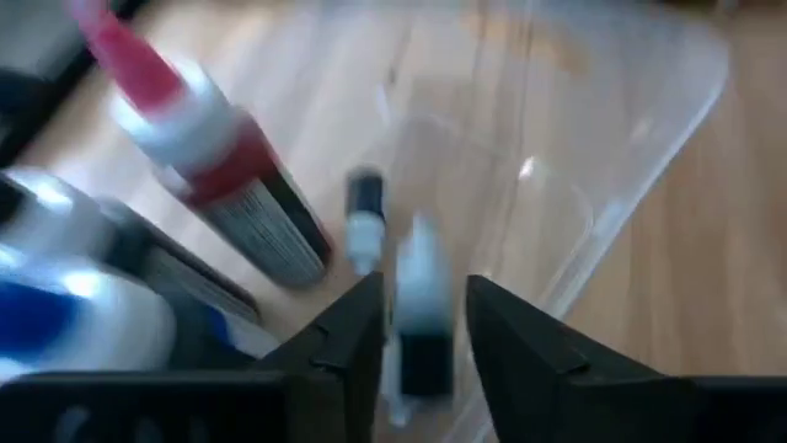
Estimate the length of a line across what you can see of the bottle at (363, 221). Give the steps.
Real span ≈ 1.7 cm
Edge pixels: (347, 221), (385, 221)
Span in the image = 385 − 347 = 38 px
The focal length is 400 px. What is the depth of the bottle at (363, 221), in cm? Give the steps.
Depth = focal length × real span ÷ span in the image = 400 × 1.7 ÷ 38 = 17.9 cm
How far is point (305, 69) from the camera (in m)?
0.255
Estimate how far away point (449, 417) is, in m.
0.145
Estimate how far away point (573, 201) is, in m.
0.179
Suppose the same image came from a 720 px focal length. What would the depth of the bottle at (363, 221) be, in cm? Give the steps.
Depth = focal length × real span ÷ span in the image = 720 × 1.7 ÷ 38 = 32.2 cm
